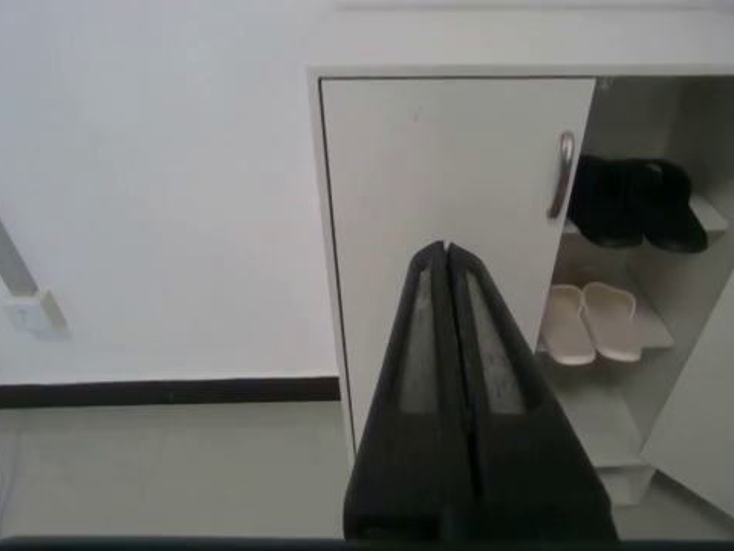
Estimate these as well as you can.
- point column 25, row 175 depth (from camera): 745 millimeters
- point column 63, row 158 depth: 729 millimeters
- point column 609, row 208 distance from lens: 561 millimeters
